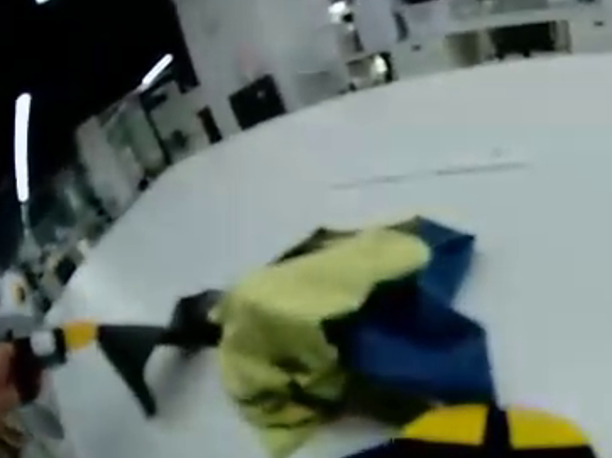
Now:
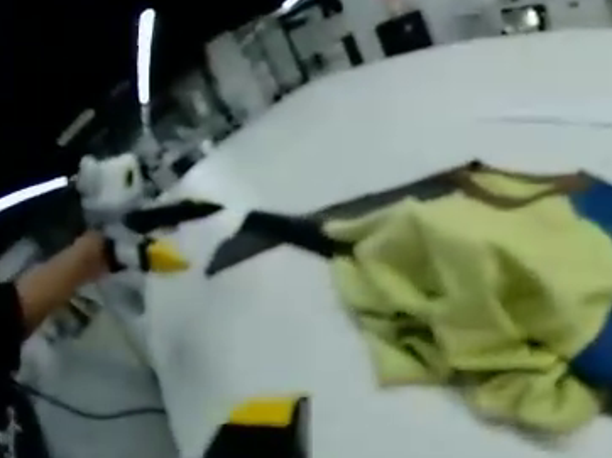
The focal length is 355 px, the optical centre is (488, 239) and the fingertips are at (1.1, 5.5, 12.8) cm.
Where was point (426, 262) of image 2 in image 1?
[269, 341]
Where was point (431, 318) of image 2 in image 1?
[291, 387]
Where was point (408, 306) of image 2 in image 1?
[270, 384]
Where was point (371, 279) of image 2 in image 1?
[243, 366]
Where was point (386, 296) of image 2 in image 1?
[252, 379]
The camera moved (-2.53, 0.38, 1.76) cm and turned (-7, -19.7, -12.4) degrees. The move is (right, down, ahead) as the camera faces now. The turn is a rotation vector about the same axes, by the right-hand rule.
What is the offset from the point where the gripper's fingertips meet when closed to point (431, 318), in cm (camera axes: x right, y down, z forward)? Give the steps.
Same point in image 1: (291, 387)
Lens distortion: too large to triangulate
Depth: about 19.2 cm
Right of the camera = (x - centre x) * depth / focal length = (431 - 488) * 19.2 / 355 = -3.1 cm
Down from the camera = (y - centre y) * depth / focal length = (318 - 239) * 19.2 / 355 = 4.3 cm
Offset = (right, down, depth) - fingertips = (-3.1, 4.3, 19.2) - (1.1, 5.5, 12.8) = (-4.2, -1.2, 6.4) cm
Would closing now pinch that exact spot? no
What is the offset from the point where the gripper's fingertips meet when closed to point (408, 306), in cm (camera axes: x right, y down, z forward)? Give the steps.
Same point in image 1: (270, 384)
Lens distortion: too large to triangulate
Depth: about 20.3 cm
Right of the camera = (x - centre x) * depth / focal length = (408 - 488) * 20.3 / 355 = -4.6 cm
Down from the camera = (y - centre y) * depth / focal length = (306 - 239) * 20.3 / 355 = 3.8 cm
Offset = (right, down, depth) - fingertips = (-4.6, 3.8, 20.3) - (1.1, 5.5, 12.8) = (-5.7, -1.7, 7.5) cm
Would closing now pinch that exact spot? no
